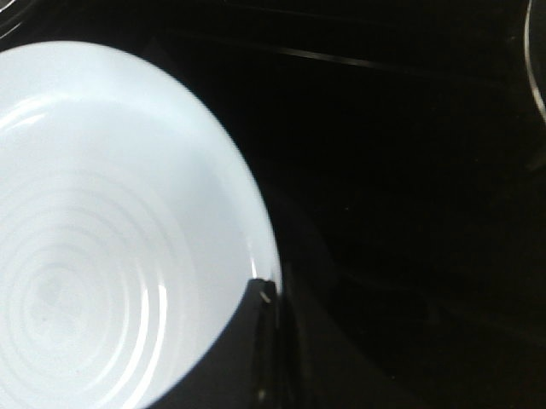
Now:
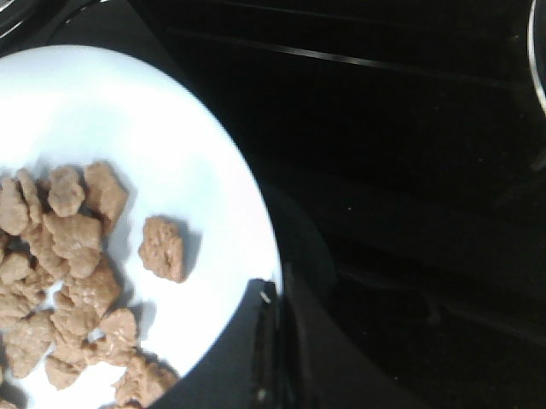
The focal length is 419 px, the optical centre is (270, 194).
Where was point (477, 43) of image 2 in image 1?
[474, 44]
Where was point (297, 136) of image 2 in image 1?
[295, 137]
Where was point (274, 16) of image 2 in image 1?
[272, 18]
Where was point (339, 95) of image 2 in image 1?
[337, 96]
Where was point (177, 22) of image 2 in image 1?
[176, 23]
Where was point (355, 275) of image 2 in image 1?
[353, 275]
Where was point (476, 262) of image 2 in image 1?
[473, 262]
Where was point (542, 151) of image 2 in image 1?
[538, 151]
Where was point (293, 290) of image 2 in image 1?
on the gripper
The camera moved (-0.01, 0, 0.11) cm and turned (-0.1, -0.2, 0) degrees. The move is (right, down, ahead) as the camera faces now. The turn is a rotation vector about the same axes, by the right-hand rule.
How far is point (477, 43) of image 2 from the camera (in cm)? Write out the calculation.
In image 1: (474, 44)
Lens distortion: small
Without the rotation = (474, 44) rotated by (0.1, 0.2, 0) degrees = (476, 43)
Parallax in x = 476 - 477 = -1 px, too small to triangulate
Depth ≈ 18.2 cm
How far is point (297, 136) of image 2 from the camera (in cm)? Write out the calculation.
In image 1: (295, 137)
Lens distortion: small
Without the rotation = (295, 137) rotated by (0.1, 0.2, 0) degrees = (296, 136)
Parallax in x = 296 - 297 = -1 px, too small to triangulate
Depth ≈ 19.2 cm
